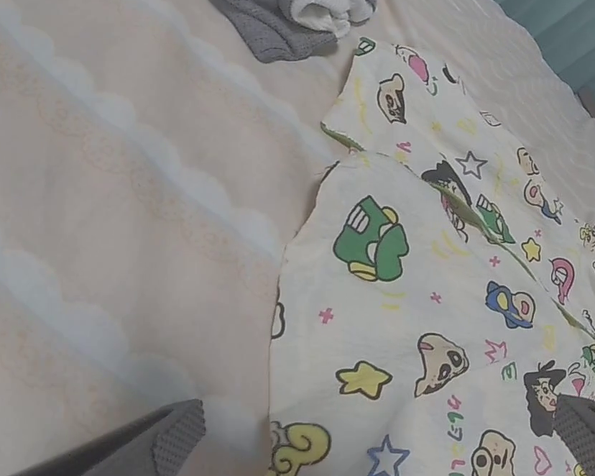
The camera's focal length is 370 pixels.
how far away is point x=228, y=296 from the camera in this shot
15.5 cm.

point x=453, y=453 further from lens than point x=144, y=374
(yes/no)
Yes.

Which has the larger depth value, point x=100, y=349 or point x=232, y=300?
Point x=232, y=300.

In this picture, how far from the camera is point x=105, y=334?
12.5 cm.

